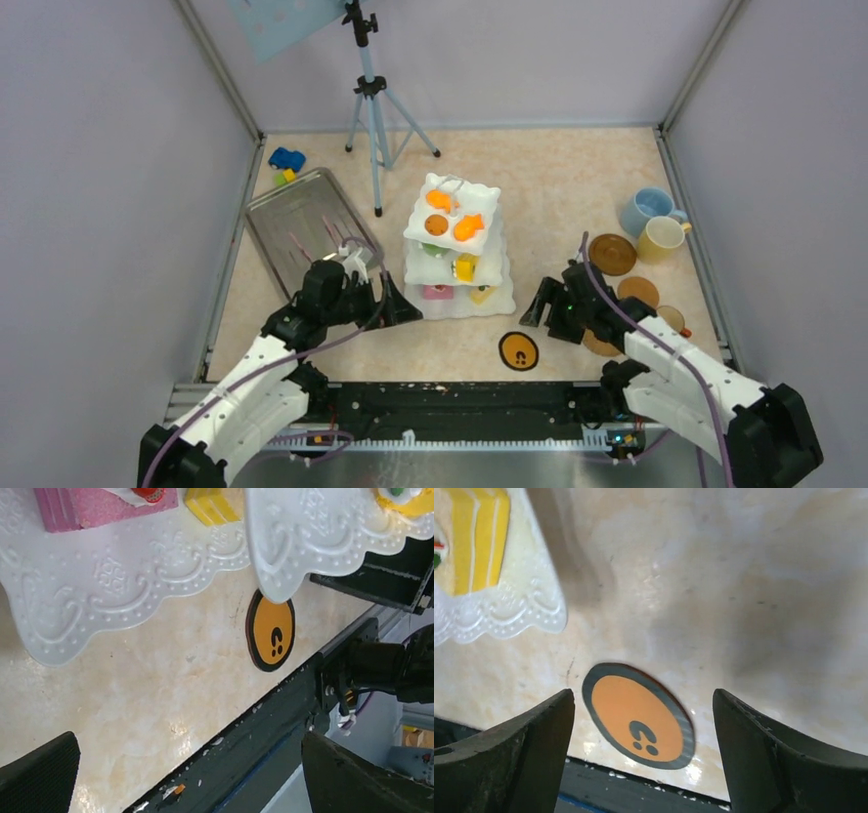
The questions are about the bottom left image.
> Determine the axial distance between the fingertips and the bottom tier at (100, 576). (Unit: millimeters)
105 millimeters
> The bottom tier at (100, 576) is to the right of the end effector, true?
no
